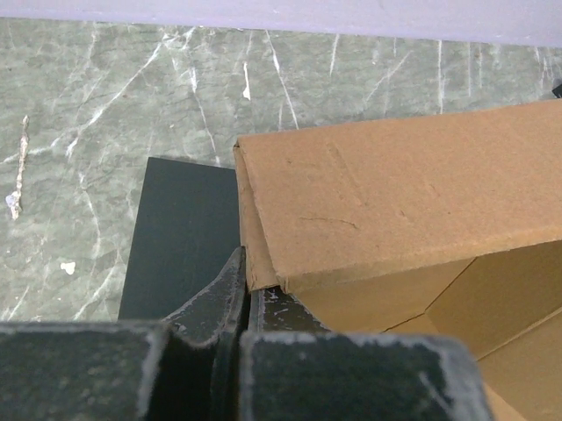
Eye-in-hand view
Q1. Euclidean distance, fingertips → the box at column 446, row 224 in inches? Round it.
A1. 3 inches

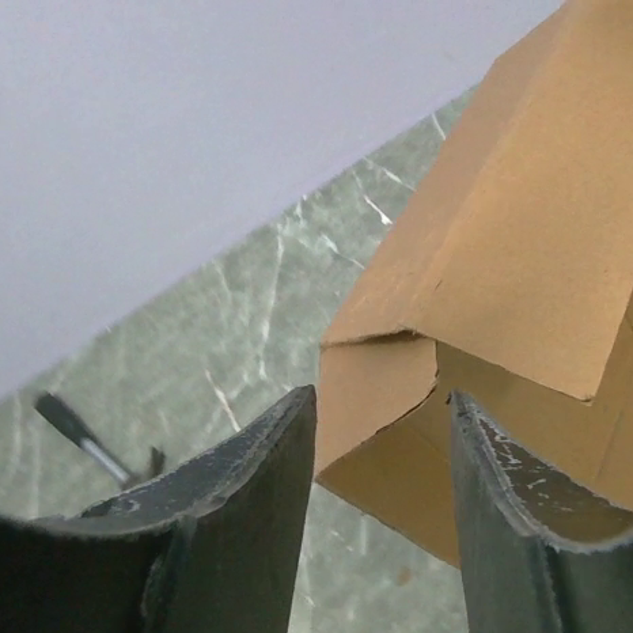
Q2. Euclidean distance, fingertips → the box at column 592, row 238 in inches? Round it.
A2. 4 inches

